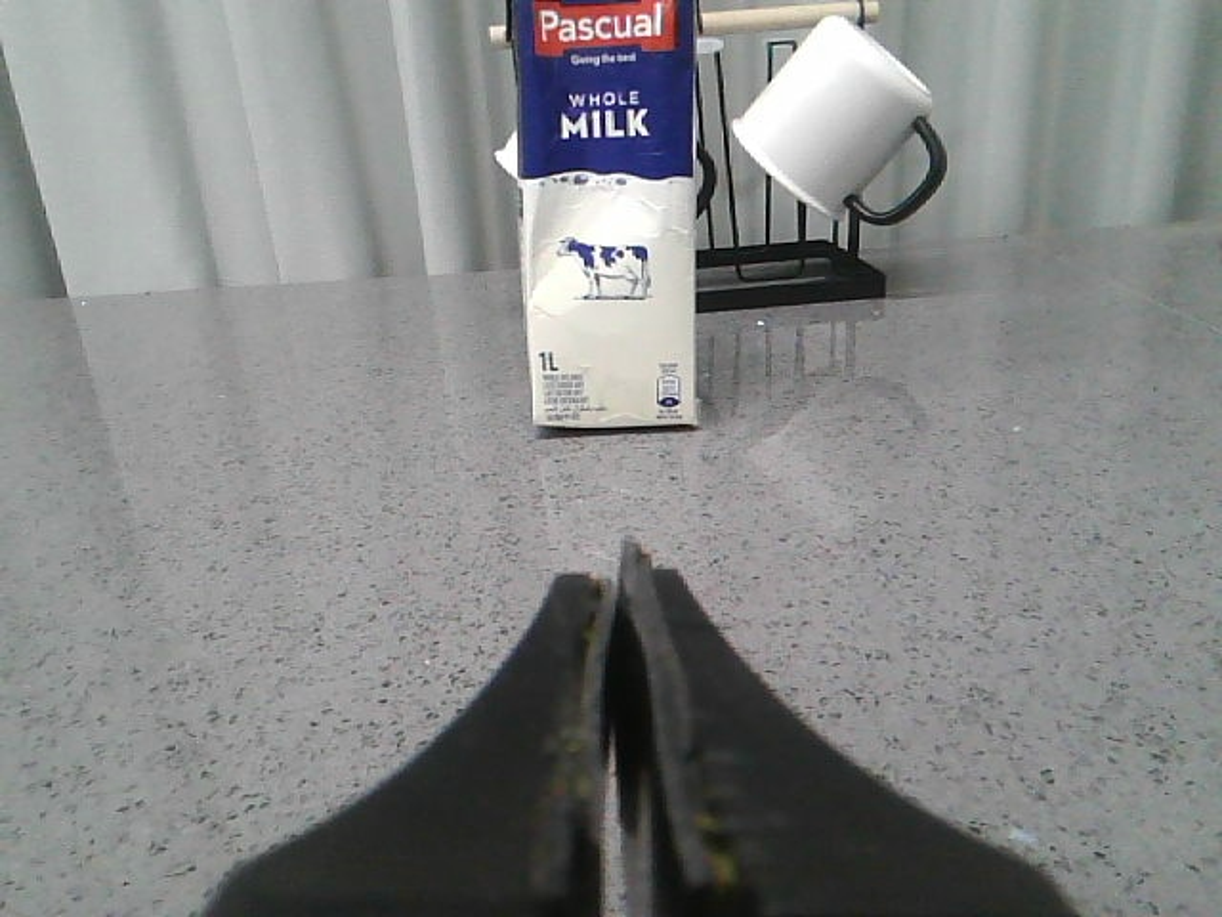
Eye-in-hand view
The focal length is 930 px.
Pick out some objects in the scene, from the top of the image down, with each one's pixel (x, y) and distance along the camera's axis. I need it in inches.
- white mug: [841, 106], 21.0 in
- blue white milk carton: [606, 157], 14.9 in
- black metal mug rack: [802, 268], 26.9 in

